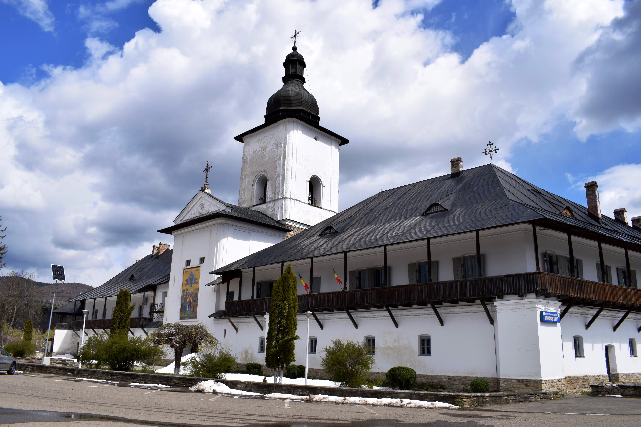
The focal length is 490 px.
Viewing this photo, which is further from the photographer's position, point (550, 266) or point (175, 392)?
point (550, 266)

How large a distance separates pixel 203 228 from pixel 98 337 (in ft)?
35.3

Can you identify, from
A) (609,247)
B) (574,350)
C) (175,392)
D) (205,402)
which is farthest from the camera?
(609,247)

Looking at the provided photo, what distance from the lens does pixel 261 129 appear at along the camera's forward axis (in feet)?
132

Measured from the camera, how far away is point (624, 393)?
632 inches

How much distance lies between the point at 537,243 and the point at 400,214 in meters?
8.05

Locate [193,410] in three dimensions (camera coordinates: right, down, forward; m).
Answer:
(-3.03, 4.68, 11.63)

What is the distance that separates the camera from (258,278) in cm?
2986

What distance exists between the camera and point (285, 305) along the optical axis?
20031mm

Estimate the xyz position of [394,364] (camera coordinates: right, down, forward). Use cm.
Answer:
(320, 657, 2122)

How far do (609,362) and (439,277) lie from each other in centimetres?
798

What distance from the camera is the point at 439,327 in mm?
19984

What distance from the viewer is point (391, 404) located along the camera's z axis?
13.6 meters

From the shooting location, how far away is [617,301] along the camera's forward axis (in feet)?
63.5

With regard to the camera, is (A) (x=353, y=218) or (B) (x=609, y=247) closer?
(B) (x=609, y=247)

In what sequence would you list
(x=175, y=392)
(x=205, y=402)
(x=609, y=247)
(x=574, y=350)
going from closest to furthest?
(x=205, y=402) → (x=175, y=392) → (x=574, y=350) → (x=609, y=247)

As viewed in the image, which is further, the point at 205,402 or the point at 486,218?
the point at 486,218

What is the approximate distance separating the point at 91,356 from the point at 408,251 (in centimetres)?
1621

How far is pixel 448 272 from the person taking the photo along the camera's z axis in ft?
68.7

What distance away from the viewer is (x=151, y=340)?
23.6 metres

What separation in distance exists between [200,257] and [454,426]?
1036 inches

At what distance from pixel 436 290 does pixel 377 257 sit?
17.0 ft

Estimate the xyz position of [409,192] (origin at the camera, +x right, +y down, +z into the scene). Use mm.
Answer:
(5234, -1227, 28891)
